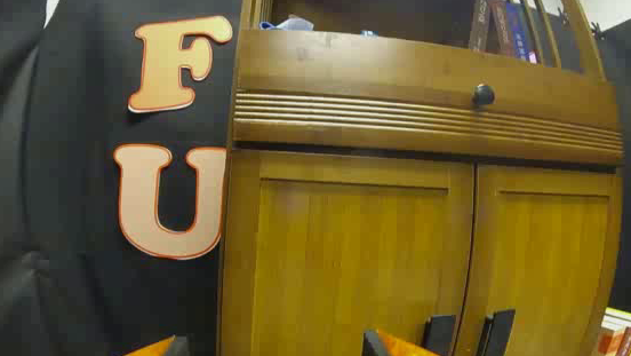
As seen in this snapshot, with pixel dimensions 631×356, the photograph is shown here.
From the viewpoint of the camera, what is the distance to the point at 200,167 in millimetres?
847

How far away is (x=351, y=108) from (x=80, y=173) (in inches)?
32.46

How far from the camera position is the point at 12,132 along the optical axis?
70.2cm

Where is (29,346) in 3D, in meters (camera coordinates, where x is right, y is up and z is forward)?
(-0.726, -0.514, 0.637)

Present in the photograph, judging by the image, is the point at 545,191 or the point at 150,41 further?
the point at 150,41

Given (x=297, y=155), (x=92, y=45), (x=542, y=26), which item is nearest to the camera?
(x=297, y=155)

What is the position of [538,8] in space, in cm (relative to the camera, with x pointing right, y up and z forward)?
(49.2, 39.8, 59.2)

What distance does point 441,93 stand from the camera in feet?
1.302

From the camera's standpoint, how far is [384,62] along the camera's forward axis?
0.397m

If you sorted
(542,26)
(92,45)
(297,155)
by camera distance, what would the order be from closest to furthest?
(297,155), (542,26), (92,45)

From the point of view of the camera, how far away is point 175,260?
854mm

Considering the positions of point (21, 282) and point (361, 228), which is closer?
point (361, 228)

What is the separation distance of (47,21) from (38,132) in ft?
1.527

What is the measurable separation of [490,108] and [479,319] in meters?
0.293

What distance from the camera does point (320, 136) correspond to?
37.8 centimetres

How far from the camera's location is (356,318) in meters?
0.381

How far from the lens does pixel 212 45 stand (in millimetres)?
892

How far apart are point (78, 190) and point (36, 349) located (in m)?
0.531

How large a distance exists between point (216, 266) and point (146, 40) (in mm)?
733

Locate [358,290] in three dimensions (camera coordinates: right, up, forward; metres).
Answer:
(0.049, -0.139, 0.383)

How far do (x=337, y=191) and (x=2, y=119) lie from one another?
0.887 metres

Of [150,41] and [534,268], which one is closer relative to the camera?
[534,268]

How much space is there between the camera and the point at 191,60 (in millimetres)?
882
